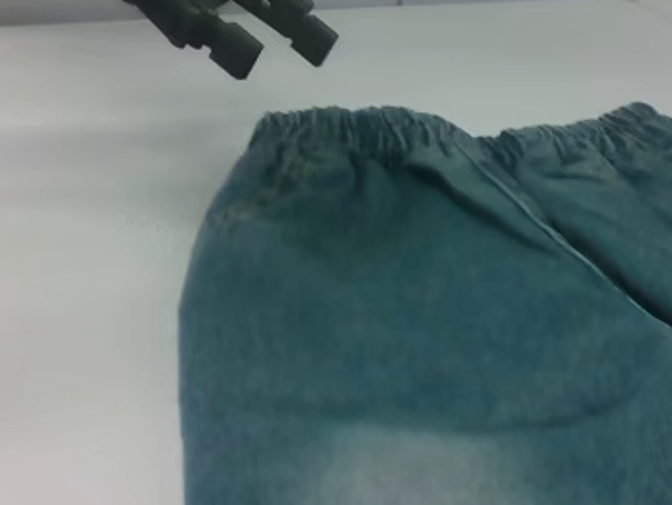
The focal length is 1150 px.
Question: how far is the surface at [516, 429] from the surface at [408, 231] in real life
In millimeters, please. Roughly is fine.
Answer: 148mm

Question: how far is the surface at [393, 67] from the surface at [311, 353] in real life
In millimeters, please. Roughly is fine.
Answer: 399mm

Question: how far is the surface at [337, 94] from the surface at [461, 155] in real life
In millimeters, please. Roughly is fine.
Answer: 188mm

Question: At what distance from the camera does the surface at [393, 67] appear (millimeters)? Roughly is fine.
Answer: 787mm

Question: How far into the scene is the surface at [337, 94], counting from the camera (millimeters)? Roughly is fine.
Answer: 733mm

